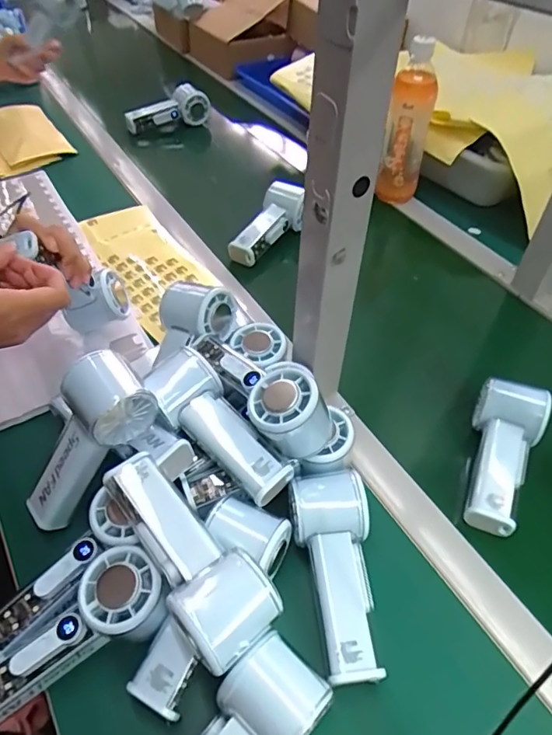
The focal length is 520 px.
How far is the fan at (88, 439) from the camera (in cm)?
41.8
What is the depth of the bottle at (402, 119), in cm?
74.3
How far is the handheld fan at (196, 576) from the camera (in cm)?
36.7
